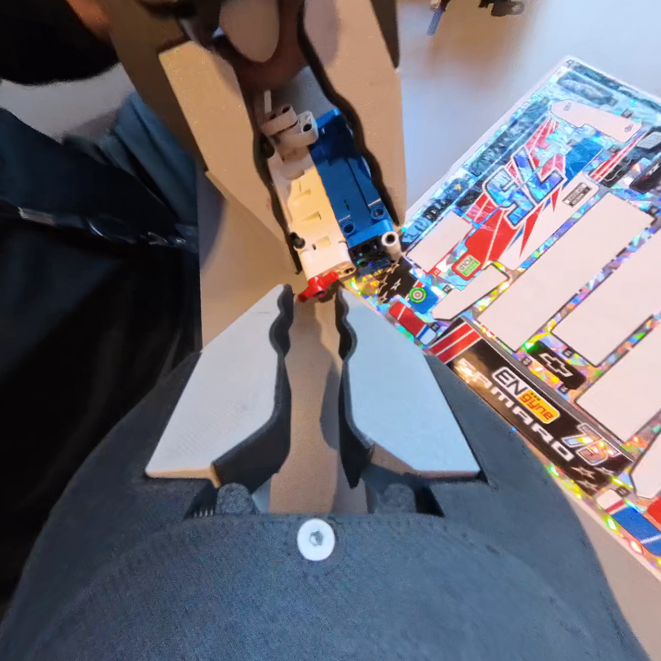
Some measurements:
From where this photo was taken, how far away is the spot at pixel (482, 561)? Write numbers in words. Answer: five centimetres
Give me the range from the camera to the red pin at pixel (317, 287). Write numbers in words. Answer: fifteen centimetres
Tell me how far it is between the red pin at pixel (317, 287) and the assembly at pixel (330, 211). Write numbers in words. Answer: five centimetres
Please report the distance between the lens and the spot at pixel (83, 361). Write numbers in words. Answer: twenty centimetres
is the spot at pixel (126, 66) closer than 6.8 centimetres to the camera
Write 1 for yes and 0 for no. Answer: 0
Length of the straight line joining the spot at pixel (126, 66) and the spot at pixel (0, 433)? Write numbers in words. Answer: nineteen centimetres
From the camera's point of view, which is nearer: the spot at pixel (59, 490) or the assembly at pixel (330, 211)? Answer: the assembly at pixel (330, 211)
